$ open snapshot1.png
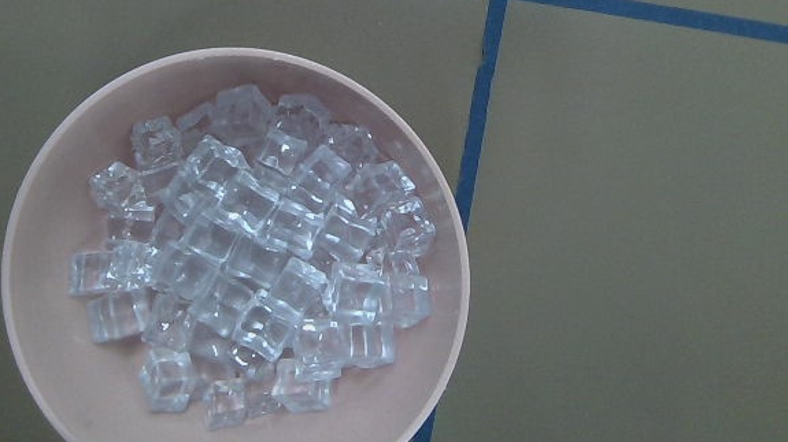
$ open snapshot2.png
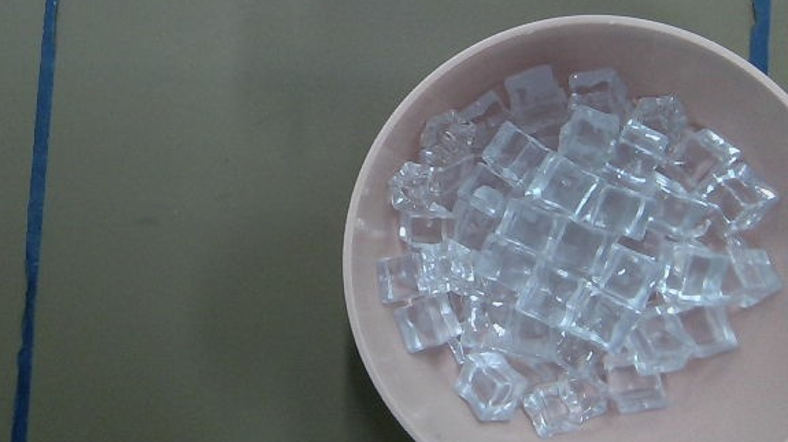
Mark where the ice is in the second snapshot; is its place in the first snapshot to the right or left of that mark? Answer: left
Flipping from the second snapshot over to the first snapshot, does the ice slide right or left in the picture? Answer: left
